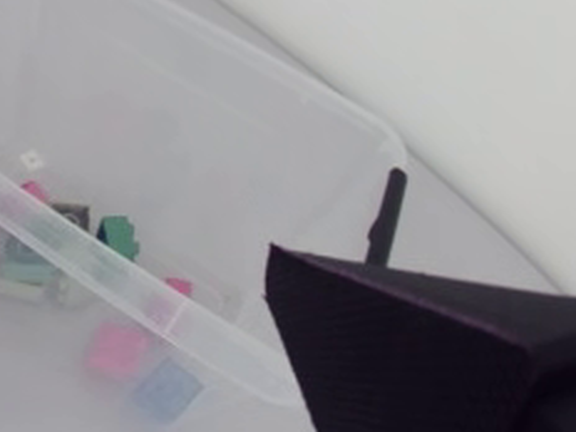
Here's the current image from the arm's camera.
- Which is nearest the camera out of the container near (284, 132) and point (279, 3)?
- The container near (284, 132)
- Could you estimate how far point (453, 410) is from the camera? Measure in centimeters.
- 6.4 cm
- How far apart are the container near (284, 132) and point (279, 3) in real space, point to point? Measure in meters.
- 0.391 m
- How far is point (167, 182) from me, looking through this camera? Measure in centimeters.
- 40.9 cm
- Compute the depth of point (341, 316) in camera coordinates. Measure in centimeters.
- 8.8 cm
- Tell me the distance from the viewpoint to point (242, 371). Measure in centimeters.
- 21.1 cm
